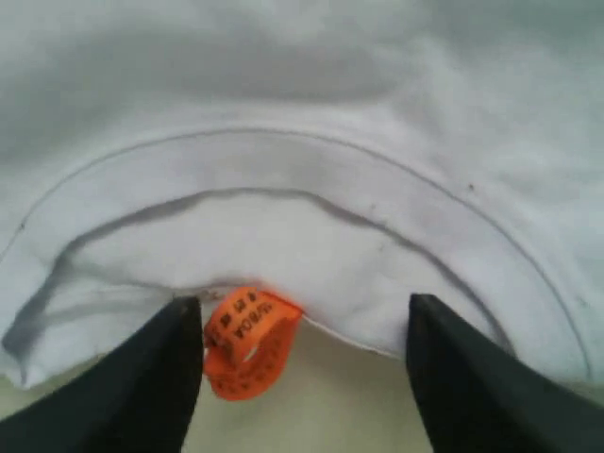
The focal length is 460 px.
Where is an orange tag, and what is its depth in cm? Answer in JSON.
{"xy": [250, 330], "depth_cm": 13.6}
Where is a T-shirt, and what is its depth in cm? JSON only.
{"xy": [353, 156], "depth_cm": 13.9}
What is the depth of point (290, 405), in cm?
17.6
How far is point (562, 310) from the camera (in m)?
0.14
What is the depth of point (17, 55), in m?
0.14
